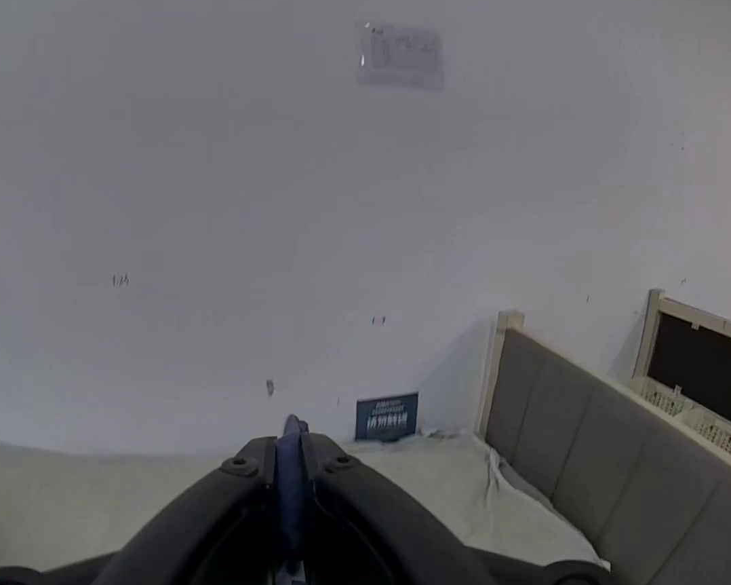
**Could you estimate how far the spot at pixel <601, 46> is from the camera?**
38.5 inches

**Please compute the straight-line distance between the spot at pixel <201, 393> and the spot at pixel <513, 176>.**
38.8 inches

**Determine whether the spot at pixel <574, 279> or the spot at pixel <513, 176> is closer to the camera.**
The spot at pixel <513, 176>

**How far is the spot at pixel <201, 393> from me, looking through this camera?**
34.2 inches

**Guess how far the spot at pixel <47, 546> is from the lens.**
18.5 inches

**What's the depth of the spot at pixel <86, 457> in this frame?**
30.6 inches

**Check whether the distance from the camera to the spot at pixel <262, 246> exceeds 20 inches.**
Yes

